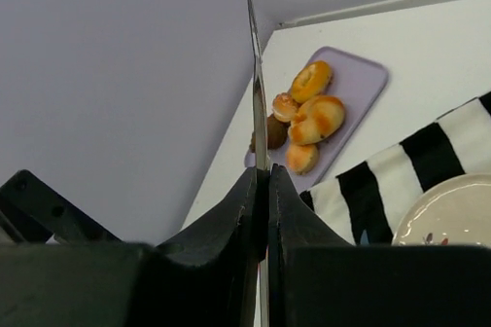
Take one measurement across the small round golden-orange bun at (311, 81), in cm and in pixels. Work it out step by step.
True span ≈ 9.0 cm
Edge pixels: (294, 99), (328, 65)
Span in the image = √((328 − 294)² + (99 − 65)²) = 48 px
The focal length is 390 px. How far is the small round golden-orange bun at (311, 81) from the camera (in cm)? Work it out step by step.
Depth = focal length × true span / span in the image = 390 × 9.0 / 48 = 73.1 cm
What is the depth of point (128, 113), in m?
0.827
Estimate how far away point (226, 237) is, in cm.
7.8
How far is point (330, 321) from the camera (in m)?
0.030
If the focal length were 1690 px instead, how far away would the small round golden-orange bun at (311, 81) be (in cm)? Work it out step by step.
Depth = focal length × true span / span in the image = 1690 × 9.0 / 48 = 316.9 cm
